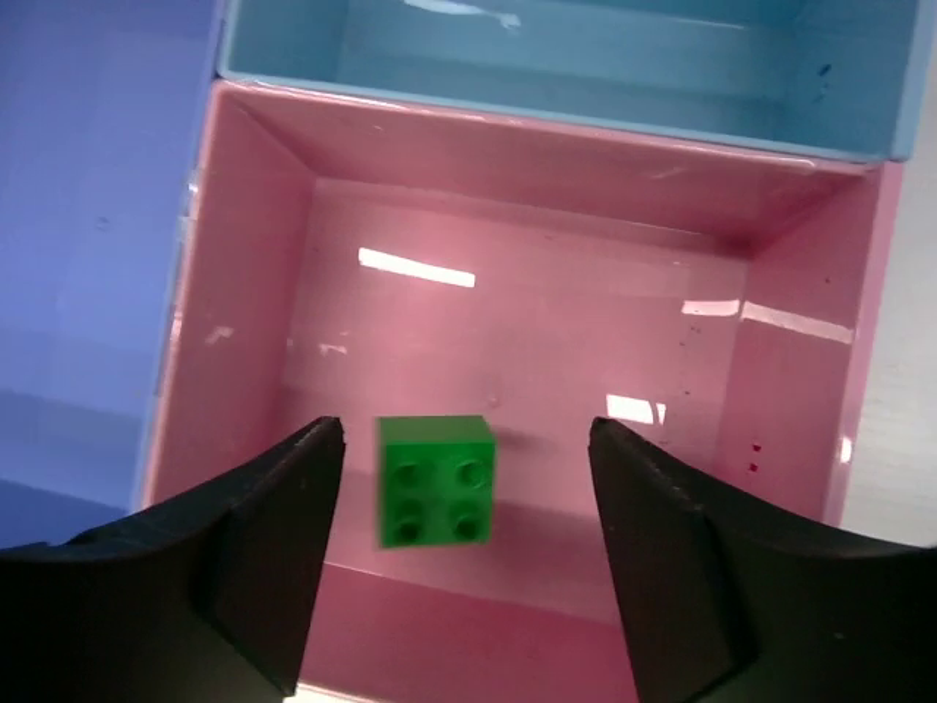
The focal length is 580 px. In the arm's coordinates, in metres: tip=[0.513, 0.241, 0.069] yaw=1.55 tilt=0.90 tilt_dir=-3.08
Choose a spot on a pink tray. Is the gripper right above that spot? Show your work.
Pink tray: pixel (586, 293)
Going straight down, the gripper lands at: (481, 415)
Offset right in the picture: about 0.037 m
Offset up in the picture: about 0.043 m
Picture right, in the arm's axes = (cos(yaw), sin(yaw)) = (cos(1.55), sin(1.55)) = (0.021, 1.000)
Picture up, in the arm's axes = (-sin(yaw), cos(yaw)) = (-1.000, 0.021)
Move = offset right * picture right + offset up * picture up = 0.037 * (0.021, 1.000) + 0.043 * (-1.000, 0.021) = (-0.042, 0.038) m
Target = tip + move = (0.513, 0.241) + (-0.042, 0.038) = (0.471, 0.279) m
Length of the move = sqrt((-0.042)^2 + 0.038^2) = 0.057 m
Lined up (within 0.02 m)? 0.057 >= 0.02, so no
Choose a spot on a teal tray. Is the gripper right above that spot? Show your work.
Teal tray: pixel (586, 73)
Going straight down, the gripper lands at: (481, 415)
Offset right in the picture: about 0.038 m
Offset up in the picture: about 0.121 m
Picture right, in the arm's axes = (cos(yaw), sin(yaw)) = (cos(1.55), sin(1.55)) = (0.021, 1.000)
Picture up, in the arm's axes = (-sin(yaw), cos(yaw)) = (-1.000, 0.021)
Move = offset right * picture right + offset up * picture up = 0.038 * (0.021, 1.000) + 0.121 * (-1.000, 0.021) = (-0.120, 0.041) m
Target = tip + move = (0.513, 0.241) + (-0.120, 0.041) = (0.393, 0.282) m
Length of the move = sqrt((-0.120)^2 + 0.041^2) = 0.127 m
Lined up (within 0.02 m)? 0.127 >= 0.02, so no
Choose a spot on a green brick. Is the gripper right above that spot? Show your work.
Green brick: pixel (437, 498)
Going straight down, the gripper lands at: (481, 415)
Offset right in the picture: about -0.012 m
Offset up in the picture: about -0.024 m
Picture right, in the arm's axes = (cos(yaw), sin(yaw)) = (cos(1.55), sin(1.55)) = (0.021, 1.000)
Picture up, in the arm's axes = (-sin(yaw), cos(yaw)) = (-1.000, 0.021)
Move = offset right * picture right + offset up * picture up = -0.012 * (0.021, 1.000) + (-0.024) * (-1.000, 0.021) = (0.024, -0.013) m
Target = tip + move = (0.513, 0.241) + (0.024, -0.013) = (0.537, 0.228) m
Length of the move = sqrt(0.024^2 + (-0.013)^2) = 0.027 m
Lined up (within 0.02 m)? 0.027 >= 0.02, so no
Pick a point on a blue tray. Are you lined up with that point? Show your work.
Blue tray: pixel (88, 220)
Going straight down, the gripper lands at: (481, 415)
Offset right in the picture: about -0.156 m
Offset up in the picture: about 0.076 m
Picture right, in the arm's axes = (cos(yaw), sin(yaw)) = (cos(1.55), sin(1.55)) = (0.021, 1.000)
Picture up, in the arm's axes = (-sin(yaw), cos(yaw)) = (-1.000, 0.021)
Move = offset right * picture right + offset up * picture up = -0.156 * (0.021, 1.000) + 0.076 * (-1.000, 0.021) = (-0.079, -0.154) m
Target = tip + move = (0.513, 0.241) + (-0.079, -0.154) = (0.434, 0.087) m
Length of the move = sqrt((-0.079)^2 + (-0.154)^2) = 0.173 m
Lined up (within 0.02 m)? 0.173 >= 0.02, so no
